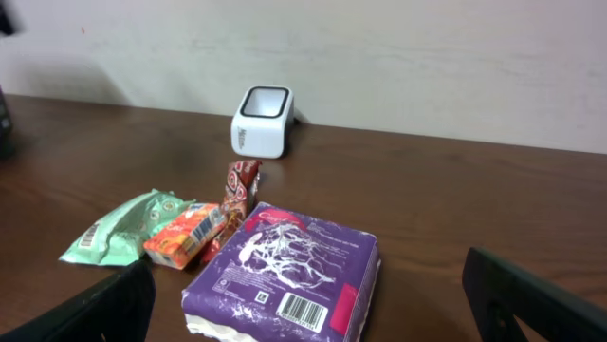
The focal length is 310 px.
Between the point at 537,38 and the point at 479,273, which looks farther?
the point at 537,38

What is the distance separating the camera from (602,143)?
1.623ft

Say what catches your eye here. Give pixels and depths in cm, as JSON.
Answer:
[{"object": "white barcode scanner", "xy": [263, 121], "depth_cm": 46.6}, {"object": "purple pack", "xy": [285, 271], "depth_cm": 22.8}, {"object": "pale wall", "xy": [379, 57], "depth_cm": 51.1}]

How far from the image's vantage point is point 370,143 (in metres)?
0.536

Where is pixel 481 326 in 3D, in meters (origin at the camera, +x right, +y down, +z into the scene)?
(0.051, 0.044, 0.087)

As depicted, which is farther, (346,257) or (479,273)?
(346,257)

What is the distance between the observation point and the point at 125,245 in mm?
297

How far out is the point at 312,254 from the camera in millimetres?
241

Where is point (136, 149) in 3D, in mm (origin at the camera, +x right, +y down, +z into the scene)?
(-283, -35, 527)

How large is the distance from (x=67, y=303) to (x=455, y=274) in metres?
0.314

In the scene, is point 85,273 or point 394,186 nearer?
point 85,273

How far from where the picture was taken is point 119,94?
694mm

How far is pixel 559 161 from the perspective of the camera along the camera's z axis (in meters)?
0.481

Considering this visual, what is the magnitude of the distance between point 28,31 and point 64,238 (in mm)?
595

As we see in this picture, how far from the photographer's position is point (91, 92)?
0.712 metres

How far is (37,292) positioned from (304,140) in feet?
1.320

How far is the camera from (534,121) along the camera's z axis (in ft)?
1.647

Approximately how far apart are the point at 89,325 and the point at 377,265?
0.776ft
